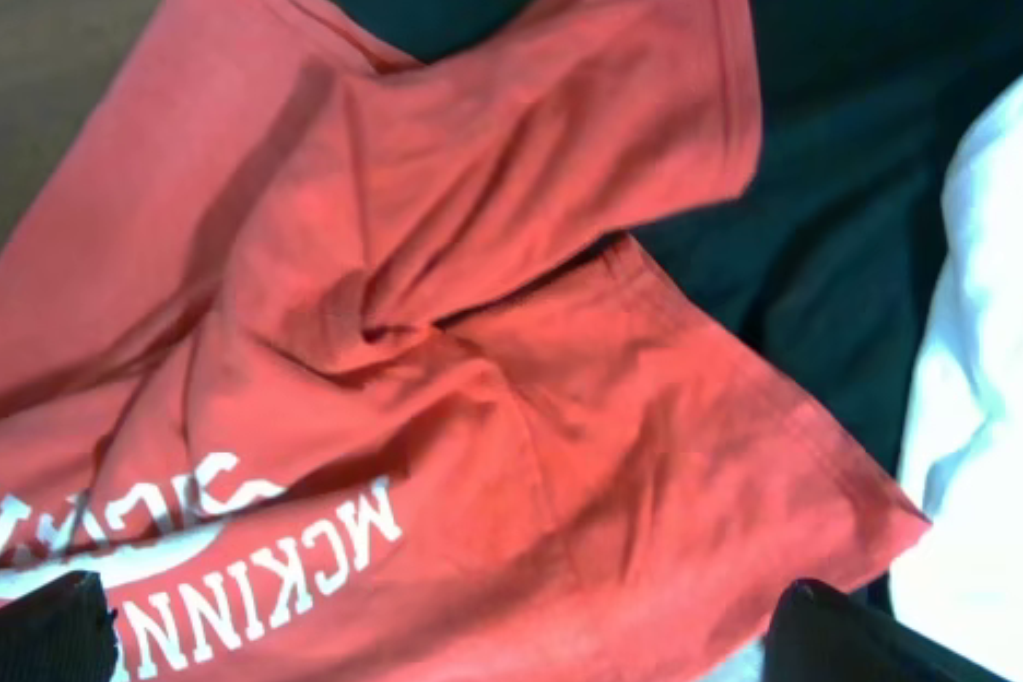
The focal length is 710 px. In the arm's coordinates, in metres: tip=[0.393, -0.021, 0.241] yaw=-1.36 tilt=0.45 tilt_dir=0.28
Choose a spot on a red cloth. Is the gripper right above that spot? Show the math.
Red cloth: at (442, 490)
Spot straight below the gripper: (457, 443)
Gap right in the picture ≈ -0.007 m
Gap up in the picture ≈ -0.022 m
Picture right, in the arm's axes = (cos(yaw), sin(yaw)) = (cos(-1.36), sin(-1.36)) = (0.209, -0.978)
Picture up, in the arm's axes = (-sin(yaw), cos(yaw)) = (0.978, 0.209)
Move = gap right × picture right + gap up × picture up = -0.007 × (0.209, -0.978) + (-0.022) × (0.978, 0.209) = (-0.023, 0.002) m
Goal = tip + move = (0.393, -0.021) + (-0.023, 0.002) = (0.370, -0.019) m
Distance to move = √((-0.023)² + 0.002²) = 0.023 m
Lined up (within 0.02 m)? 0.023 ≥ 0.02, so no
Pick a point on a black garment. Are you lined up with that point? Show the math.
Black garment: at (895, 42)
Spot straight below the gripper: (457, 443)
Gap right in the picture ≈ 0.182 m
Gap up in the picture ≈ 0.173 m
Picture right, in the arm's axes = (cos(yaw), sin(yaw)) = (cos(-1.36), sin(-1.36)) = (0.209, -0.978)
Picture up, in the arm's axes = (-sin(yaw), cos(yaw)) = (0.978, 0.209)
Move = gap right × picture right + gap up × picture up = 0.182 × (0.209, -0.978) + 0.173 × (0.978, 0.209) = (0.207, -0.142) m
Goal = tip + move = (0.393, -0.021) + (0.207, -0.142) = (0.600, -0.163) m
Distance to move = √(0.207² + (-0.142)²) = 0.251 m
Lined up (within 0.02 m)? 0.251 ≥ 0.02, so no
